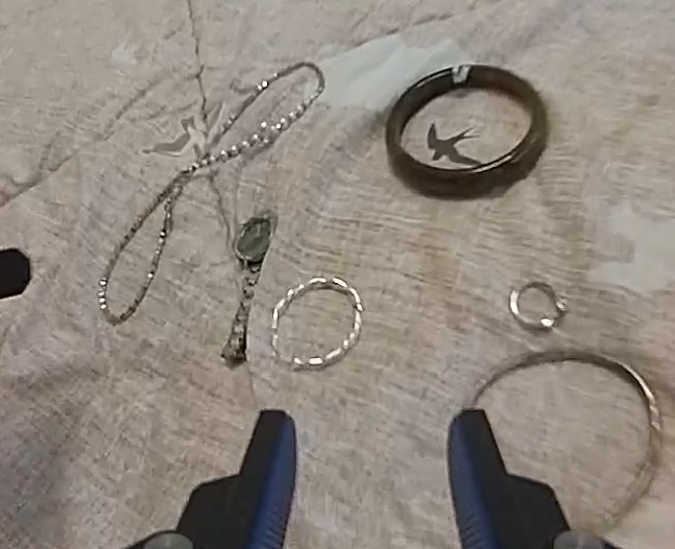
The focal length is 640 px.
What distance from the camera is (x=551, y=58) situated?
293 mm

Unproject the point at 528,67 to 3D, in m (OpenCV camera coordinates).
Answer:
(0.093, -0.102, 0.294)

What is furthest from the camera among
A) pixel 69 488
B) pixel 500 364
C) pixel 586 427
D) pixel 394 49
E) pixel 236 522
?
pixel 394 49

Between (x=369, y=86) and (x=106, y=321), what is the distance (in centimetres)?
17.5

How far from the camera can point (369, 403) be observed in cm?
22.9

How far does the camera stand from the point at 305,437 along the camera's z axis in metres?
0.23

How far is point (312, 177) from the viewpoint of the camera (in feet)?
0.97

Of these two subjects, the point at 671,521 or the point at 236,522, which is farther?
the point at 671,521

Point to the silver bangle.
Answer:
(575, 418)

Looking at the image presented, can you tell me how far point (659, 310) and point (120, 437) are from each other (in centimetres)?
22.0

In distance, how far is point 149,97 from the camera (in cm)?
37.5

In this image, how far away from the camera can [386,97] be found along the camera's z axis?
30.9 centimetres

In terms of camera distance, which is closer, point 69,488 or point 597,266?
point 597,266

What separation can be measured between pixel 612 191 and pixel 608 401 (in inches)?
3.48

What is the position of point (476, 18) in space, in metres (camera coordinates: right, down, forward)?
(0.076, -0.142, 0.329)

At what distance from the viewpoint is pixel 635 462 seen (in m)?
0.18

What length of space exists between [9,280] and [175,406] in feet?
0.28

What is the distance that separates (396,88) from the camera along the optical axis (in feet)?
1.02
